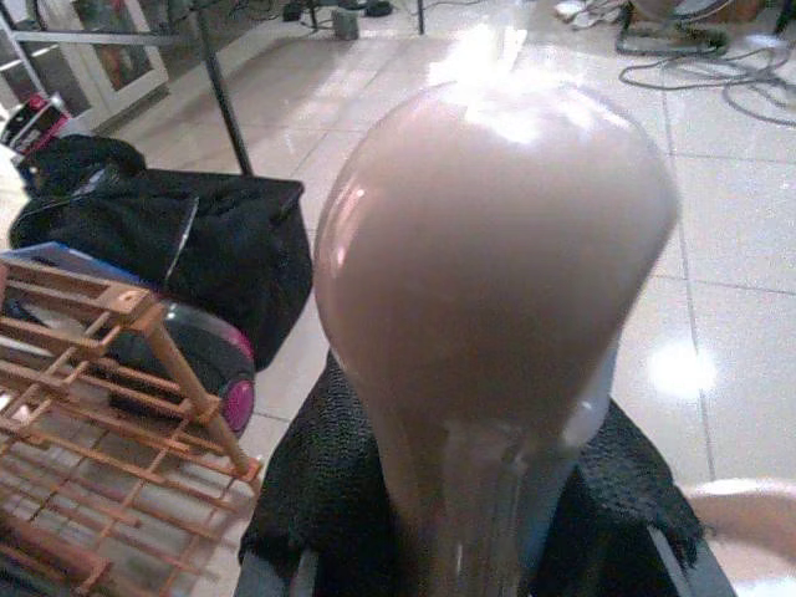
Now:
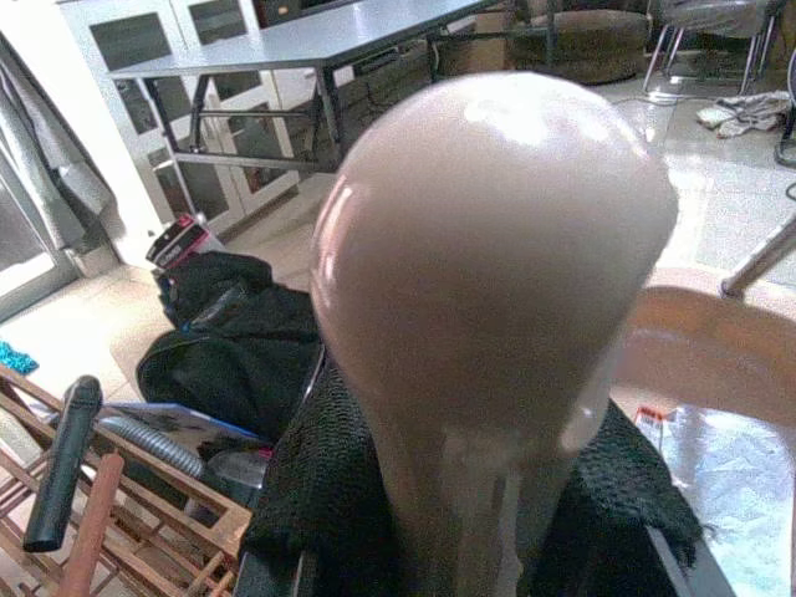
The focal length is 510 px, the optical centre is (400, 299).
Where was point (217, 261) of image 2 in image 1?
[82, 144]
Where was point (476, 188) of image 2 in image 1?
moved
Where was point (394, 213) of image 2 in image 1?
moved
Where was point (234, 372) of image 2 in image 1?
[111, 225]
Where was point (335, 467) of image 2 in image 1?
on the gripper
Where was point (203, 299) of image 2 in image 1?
[72, 181]
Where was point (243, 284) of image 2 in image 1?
[114, 165]
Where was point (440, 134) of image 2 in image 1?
moved
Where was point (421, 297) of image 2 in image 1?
moved
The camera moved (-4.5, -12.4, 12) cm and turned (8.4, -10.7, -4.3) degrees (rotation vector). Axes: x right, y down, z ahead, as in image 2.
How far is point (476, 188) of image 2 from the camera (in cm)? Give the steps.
In image 1: it moved, so can't triangulate
Depth by eye ≈ 6.6 cm
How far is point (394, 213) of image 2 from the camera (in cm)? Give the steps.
In image 1: it moved, so can't triangulate
Depth by eye ≈ 6.8 cm
